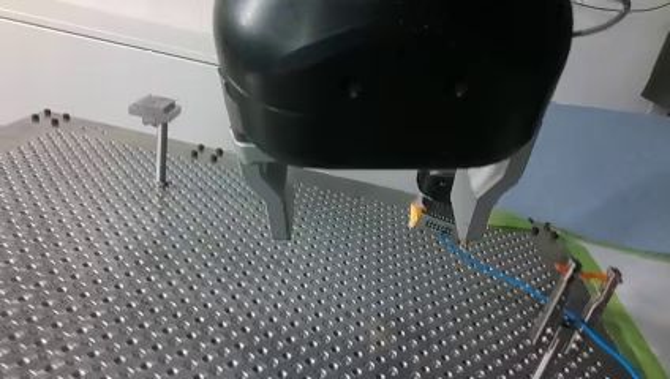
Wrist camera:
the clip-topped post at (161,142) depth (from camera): 59 centimetres.
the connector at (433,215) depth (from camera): 49 centimetres.
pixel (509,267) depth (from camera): 61 centimetres.
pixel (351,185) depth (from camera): 75 centimetres.
